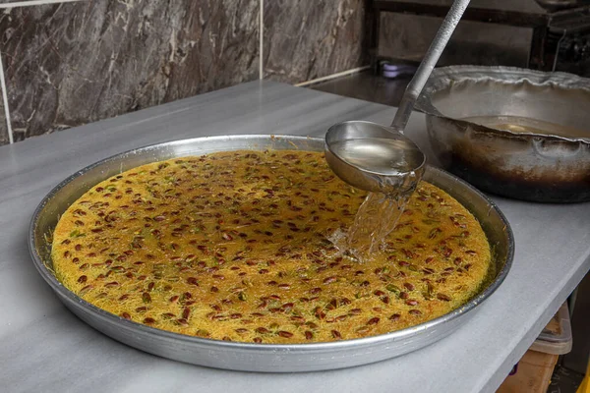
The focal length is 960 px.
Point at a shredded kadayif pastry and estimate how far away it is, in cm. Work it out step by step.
Location: (262, 251)
Edge pixels: (55, 239), (489, 265)
Span in pixels = √((489 - 55)² + (265 - 239)²) = 435 px
True span ≈ 56.5 cm
Distance = focal length × true span / span in pixels = 960 × 56.5 / 435 = 124.7 cm
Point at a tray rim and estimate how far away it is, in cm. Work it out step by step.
Location: (256, 346)
Edge pixels: (28, 244), (492, 291)
Span in pixels = √((492 - 28)² + (291 - 244)²) = 466 px
True span ≈ 52.3 cm
Distance = focal length × true span / span in pixels = 960 × 52.3 / 466 = 107.7 cm
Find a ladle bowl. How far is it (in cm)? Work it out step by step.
Location: (374, 157)
Edge pixels: (325, 140), (422, 174)
Span in pixels = √((422 - 325)² + (174 - 140)²) = 103 px
True span ≈ 13.9 cm
Distance = focal length × true span / span in pixels = 960 × 13.9 / 103 = 129.6 cm
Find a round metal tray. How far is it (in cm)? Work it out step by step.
Location: (257, 351)
Edge pixels: (29, 245), (489, 296)
Span in pixels = √((489 - 29)² + (296 - 245)²) = 463 px
True span ≈ 51.3 cm
Distance = focal length × true span / span in pixels = 960 × 51.3 / 463 = 106.4 cm
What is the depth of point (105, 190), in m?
1.381
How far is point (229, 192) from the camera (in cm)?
142.4
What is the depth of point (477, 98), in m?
1.631
